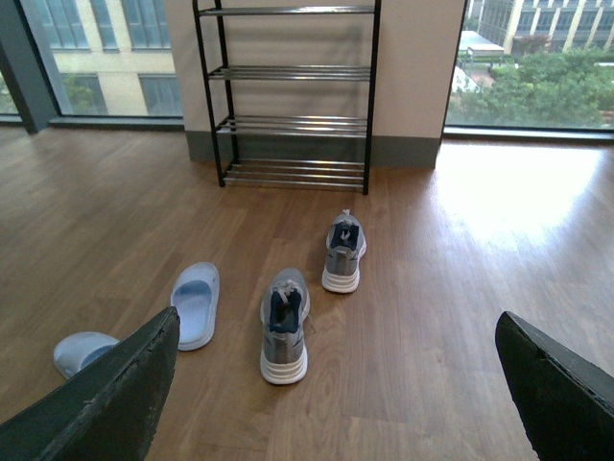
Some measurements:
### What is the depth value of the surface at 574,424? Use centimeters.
7.4 cm

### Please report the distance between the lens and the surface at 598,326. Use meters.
0.791 m

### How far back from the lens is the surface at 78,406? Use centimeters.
6.4 cm

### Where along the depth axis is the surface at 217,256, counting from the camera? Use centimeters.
100.1 cm

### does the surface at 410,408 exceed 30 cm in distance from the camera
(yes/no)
yes

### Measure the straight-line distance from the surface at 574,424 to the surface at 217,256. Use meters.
0.970 m

